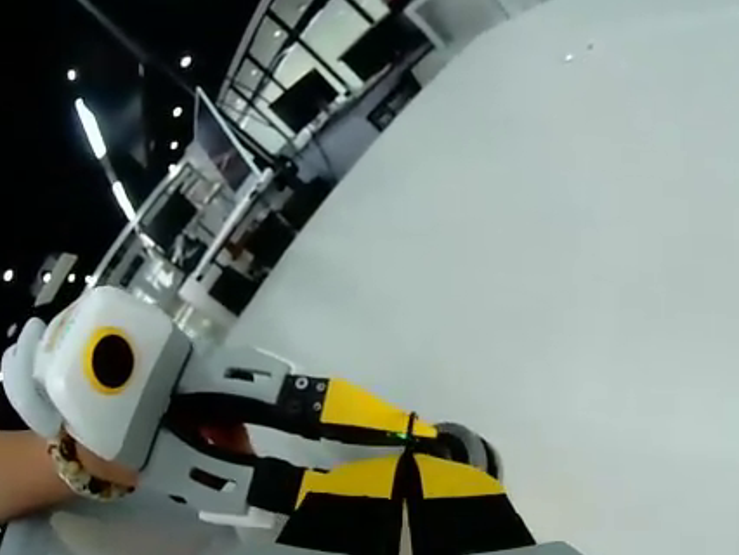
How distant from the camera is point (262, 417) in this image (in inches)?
6.23

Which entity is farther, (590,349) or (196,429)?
(196,429)

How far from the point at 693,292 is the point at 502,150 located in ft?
0.775

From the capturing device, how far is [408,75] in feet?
6.497

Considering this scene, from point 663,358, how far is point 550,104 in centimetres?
28.6

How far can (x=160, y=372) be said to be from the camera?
0.136 meters

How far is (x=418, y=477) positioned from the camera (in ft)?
0.281

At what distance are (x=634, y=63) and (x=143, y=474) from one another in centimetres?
46.2

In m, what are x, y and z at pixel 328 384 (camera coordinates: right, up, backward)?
(-0.018, -0.045, -0.150)

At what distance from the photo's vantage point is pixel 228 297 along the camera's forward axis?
140.79 inches

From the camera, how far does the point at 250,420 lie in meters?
0.165

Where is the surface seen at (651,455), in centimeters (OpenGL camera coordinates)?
(9.3, -6.1, -8.6)

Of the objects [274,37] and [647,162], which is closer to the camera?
[647,162]

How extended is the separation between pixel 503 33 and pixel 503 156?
65.0cm

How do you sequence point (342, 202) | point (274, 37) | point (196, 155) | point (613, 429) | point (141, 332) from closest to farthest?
point (613, 429) < point (141, 332) < point (342, 202) < point (274, 37) < point (196, 155)

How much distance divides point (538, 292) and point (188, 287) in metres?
3.724

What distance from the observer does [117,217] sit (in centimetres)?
402.8

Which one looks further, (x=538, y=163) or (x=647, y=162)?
(x=538, y=163)

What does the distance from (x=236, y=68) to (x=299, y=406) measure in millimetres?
4788

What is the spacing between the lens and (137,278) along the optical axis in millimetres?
4123

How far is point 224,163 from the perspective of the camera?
0.813m

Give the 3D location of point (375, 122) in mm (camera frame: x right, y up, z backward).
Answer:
(21, 889, -1975)

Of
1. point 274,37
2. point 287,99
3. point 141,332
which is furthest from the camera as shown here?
point 274,37
